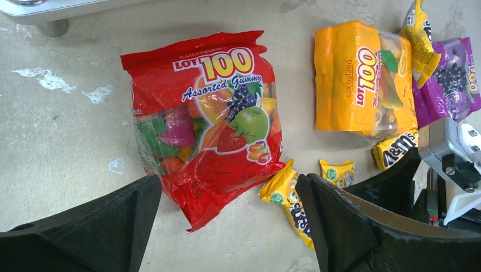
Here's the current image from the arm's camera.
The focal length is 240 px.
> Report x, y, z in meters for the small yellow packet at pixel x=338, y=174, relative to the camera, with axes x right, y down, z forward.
(0.132, 0.050, 0.342)
